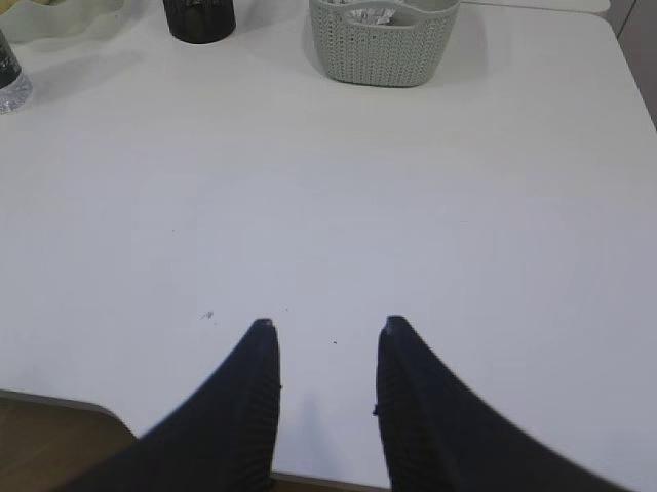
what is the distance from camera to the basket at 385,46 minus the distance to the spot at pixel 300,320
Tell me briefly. The gap is 5.1 inches.
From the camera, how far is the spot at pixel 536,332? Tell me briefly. I'd estimate 14.3 inches.
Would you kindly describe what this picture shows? A mostly empty white tabletop is seen from above, with a grey basket and a few other items along its far edge and two dark gripper fingers in the foreground.
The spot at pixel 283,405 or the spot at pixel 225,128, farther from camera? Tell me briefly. It's the spot at pixel 225,128.
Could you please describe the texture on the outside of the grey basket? A woven-looking texture.
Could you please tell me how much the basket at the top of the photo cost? Sorry, the photo can't show that.
